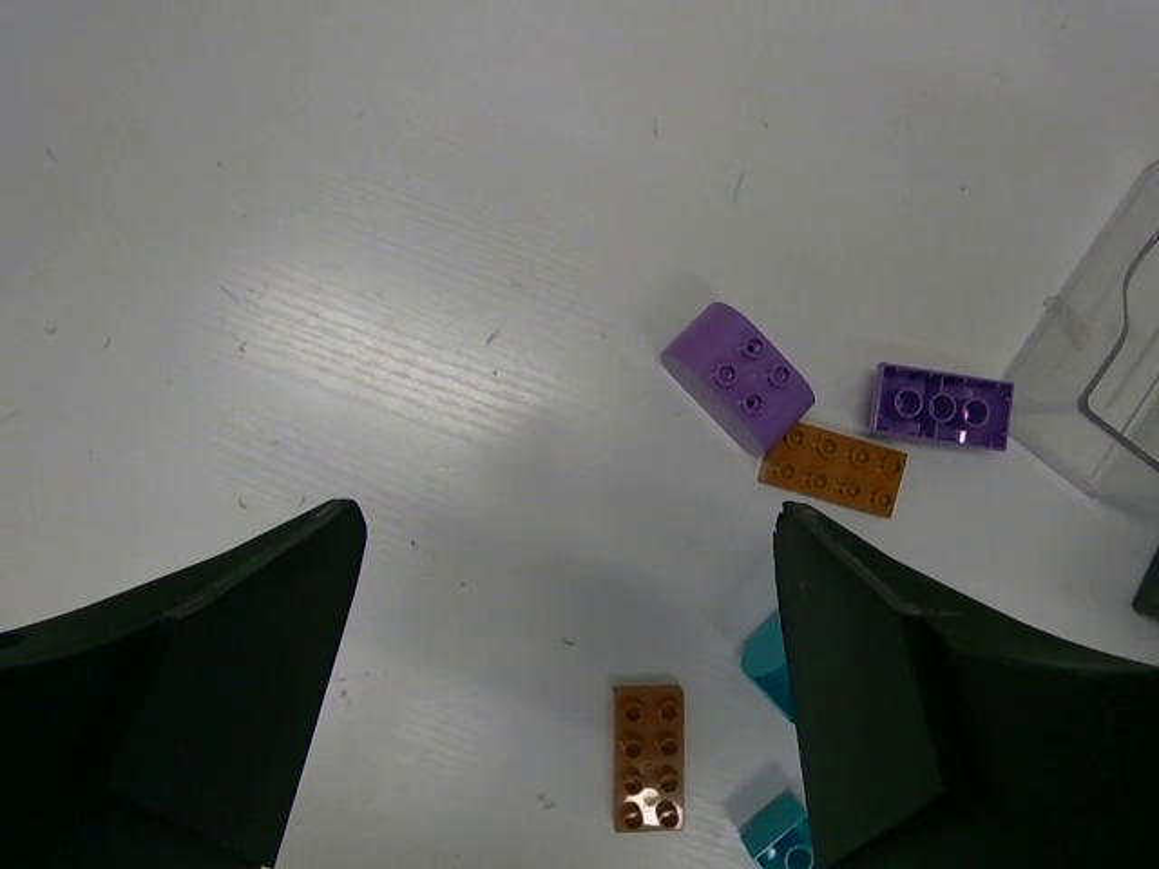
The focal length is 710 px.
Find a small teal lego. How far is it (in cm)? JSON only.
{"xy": [779, 837], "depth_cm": 30.7}
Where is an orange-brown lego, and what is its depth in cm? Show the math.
Position in the image: (830, 466)
Opposite edges: (824, 498), (842, 436)
Span in pixels = √((842 − 824)² + (498 − 436)²) = 65 px
Real span ≈ 3.0 cm
Depth = focal length × real span ÷ span in pixels = 710 × 3.0 ÷ 65 = 32.8 cm
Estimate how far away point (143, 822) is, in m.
0.080
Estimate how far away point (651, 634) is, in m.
0.324
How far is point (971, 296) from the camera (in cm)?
33.7
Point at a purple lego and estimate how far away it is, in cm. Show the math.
Position in the image: (721, 361)
Opposite edges: (688, 327), (788, 427)
Span in pixels = √((788 − 688)² + (427 − 327)²) = 141 px
Real span ≈ 5.8 cm
Depth = focal length × real span ÷ span in pixels = 710 × 5.8 ÷ 141 = 29.2 cm
